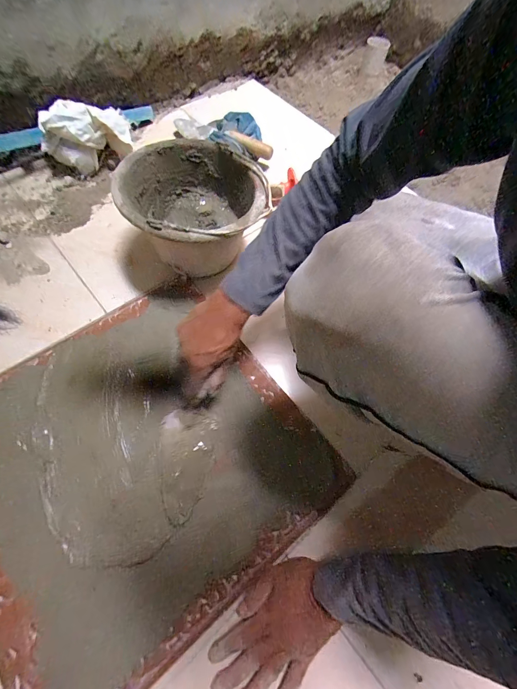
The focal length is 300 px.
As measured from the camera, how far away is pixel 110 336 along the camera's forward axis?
0.54 m

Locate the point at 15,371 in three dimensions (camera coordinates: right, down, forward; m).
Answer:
(-0.417, 0.047, 0.520)

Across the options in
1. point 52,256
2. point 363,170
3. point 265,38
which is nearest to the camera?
point 363,170

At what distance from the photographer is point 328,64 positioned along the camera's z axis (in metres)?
1.20

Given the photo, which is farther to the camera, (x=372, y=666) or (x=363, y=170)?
(x=372, y=666)

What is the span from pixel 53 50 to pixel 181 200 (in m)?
0.53

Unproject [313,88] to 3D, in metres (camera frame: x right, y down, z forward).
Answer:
(0.214, -0.987, 1.169)

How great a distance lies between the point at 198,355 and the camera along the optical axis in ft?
1.33

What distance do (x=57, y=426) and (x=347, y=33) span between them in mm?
1617

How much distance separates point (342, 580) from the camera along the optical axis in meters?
0.36

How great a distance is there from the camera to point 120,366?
52.2 centimetres

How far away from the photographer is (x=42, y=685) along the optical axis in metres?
0.36

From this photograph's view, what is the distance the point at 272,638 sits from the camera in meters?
0.39

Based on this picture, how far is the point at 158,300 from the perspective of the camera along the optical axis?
1.951 feet

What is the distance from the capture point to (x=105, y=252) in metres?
0.65

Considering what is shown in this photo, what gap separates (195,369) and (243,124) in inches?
28.04

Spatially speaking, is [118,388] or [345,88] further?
[345,88]

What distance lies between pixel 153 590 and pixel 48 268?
2.000 feet

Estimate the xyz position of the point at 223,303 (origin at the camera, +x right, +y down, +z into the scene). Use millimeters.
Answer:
(-47, -54, 398)

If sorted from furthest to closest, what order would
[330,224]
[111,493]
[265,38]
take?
[265,38] > [111,493] > [330,224]

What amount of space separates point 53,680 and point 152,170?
0.75 metres

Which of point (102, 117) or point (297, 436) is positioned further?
point (102, 117)
